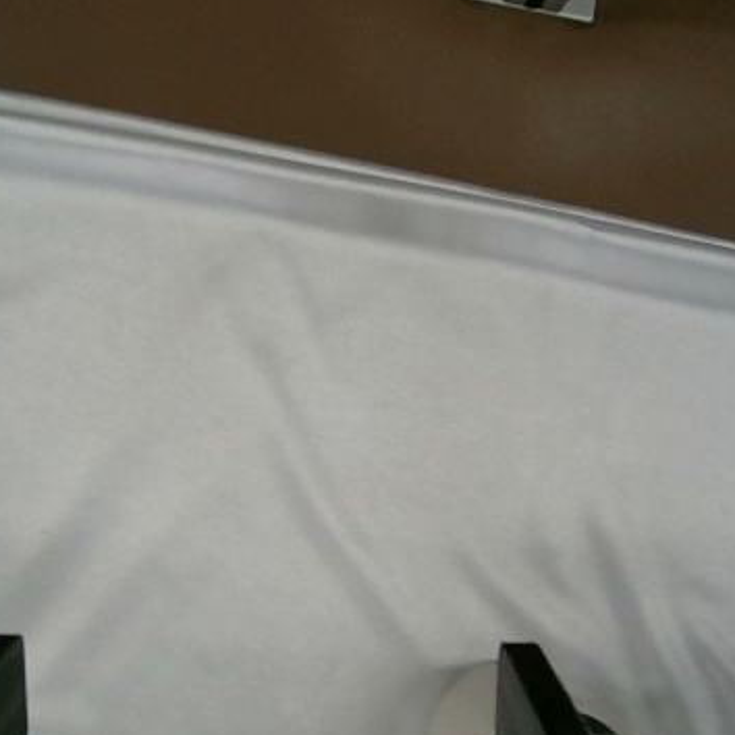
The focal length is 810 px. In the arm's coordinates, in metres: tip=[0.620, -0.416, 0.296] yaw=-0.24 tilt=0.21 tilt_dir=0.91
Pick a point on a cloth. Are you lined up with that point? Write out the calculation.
Cloth: pixel (254, 426)
Going straight down, the gripper lands at: (253, 537)
Offset right in the picture ≈ 0.001 m
Offset up in the picture ≈ 0.062 m
Picture right, in the arm's axes = (cos(yaw), sin(yaw)) = (cos(-0.24), sin(-0.24)) = (0.971, -0.238)
Picture up, in the arm's axes = (-sin(yaw), cos(yaw)) = (0.238, 0.971)
Move = offset right · picture right + offset up · picture up = 0.001 · (0.971, -0.238) + 0.062 · (0.238, 0.971) = (0.016, 0.060) m
New position = tip + move = (0.620, -0.416) + (0.016, 0.060) = (0.636, -0.356) m
Length of the move = √(0.016² + 0.060²) = 0.062 m
Lined up (within 0.02 m)? 0.062 ≥ 0.02, so no
